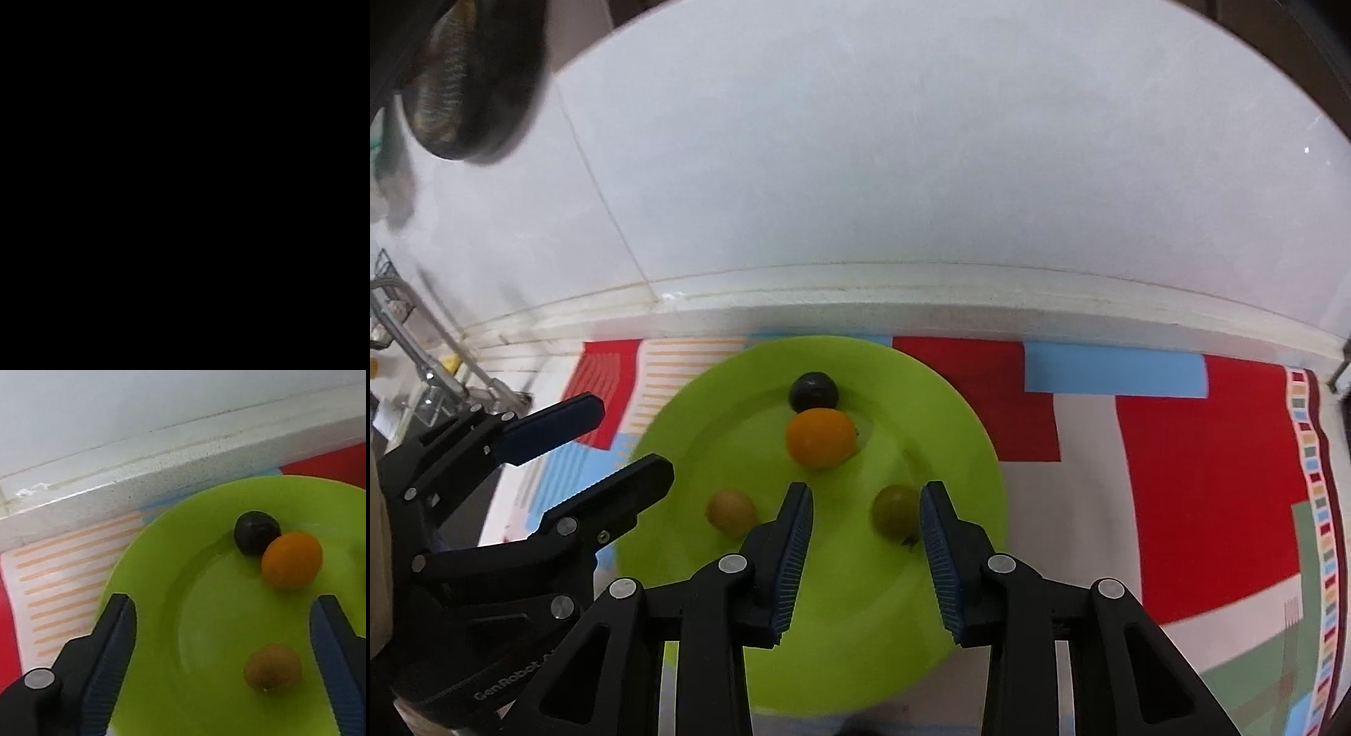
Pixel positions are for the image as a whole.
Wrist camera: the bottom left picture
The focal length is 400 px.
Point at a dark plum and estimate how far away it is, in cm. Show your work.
Position in the image: (257, 532)
Endpoints: (238, 549), (269, 515)
Size in the image = √((269 - 238)² + (549 - 515)²) = 46 px
True size ≈ 2.8 cm
Distance = focal length · true size / size in the image = 400 · 2.8 / 46 = 24.3 cm
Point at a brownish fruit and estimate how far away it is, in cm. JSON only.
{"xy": [272, 667], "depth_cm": 17.9}
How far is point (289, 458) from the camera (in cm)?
29.0
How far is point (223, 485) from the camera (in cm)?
26.8
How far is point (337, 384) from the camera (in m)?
0.284
